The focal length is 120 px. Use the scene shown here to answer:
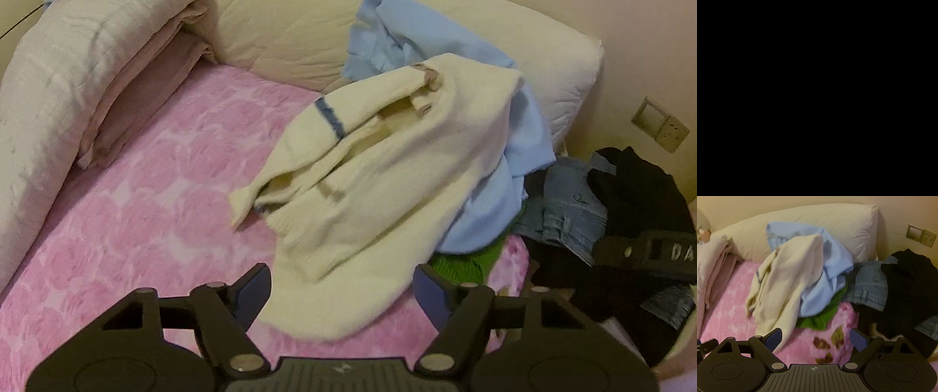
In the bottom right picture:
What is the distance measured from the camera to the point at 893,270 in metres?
0.397

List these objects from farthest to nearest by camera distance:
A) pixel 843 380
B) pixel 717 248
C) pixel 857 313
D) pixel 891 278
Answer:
pixel 717 248, pixel 857 313, pixel 891 278, pixel 843 380

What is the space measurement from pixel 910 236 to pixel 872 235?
212mm

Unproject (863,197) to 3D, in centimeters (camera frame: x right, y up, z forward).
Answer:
(19.7, 40.9, 37.6)

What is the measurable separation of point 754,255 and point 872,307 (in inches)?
30.90

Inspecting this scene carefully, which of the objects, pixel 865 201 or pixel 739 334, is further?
pixel 739 334

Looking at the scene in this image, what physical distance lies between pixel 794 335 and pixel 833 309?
18.6 centimetres

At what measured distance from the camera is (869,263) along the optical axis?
503mm

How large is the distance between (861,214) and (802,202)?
1.051 ft

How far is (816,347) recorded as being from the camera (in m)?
0.424

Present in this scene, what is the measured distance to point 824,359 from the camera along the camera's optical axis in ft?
1.297

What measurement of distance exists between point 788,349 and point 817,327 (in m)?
0.144

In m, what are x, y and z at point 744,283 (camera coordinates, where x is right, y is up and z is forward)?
(-0.490, 0.078, 0.725)

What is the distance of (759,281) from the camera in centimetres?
47.6

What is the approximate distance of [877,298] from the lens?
15.43 inches

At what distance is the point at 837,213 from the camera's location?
414 millimetres

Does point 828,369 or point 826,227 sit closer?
point 828,369

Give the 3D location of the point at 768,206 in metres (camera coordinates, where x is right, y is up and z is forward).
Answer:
(-0.290, 0.534, 0.562)

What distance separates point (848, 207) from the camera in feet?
1.286

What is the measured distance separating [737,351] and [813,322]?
1.346 feet

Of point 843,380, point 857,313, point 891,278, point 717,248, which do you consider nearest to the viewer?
point 843,380

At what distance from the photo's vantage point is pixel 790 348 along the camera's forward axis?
1.445ft

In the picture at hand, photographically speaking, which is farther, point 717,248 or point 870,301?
point 717,248
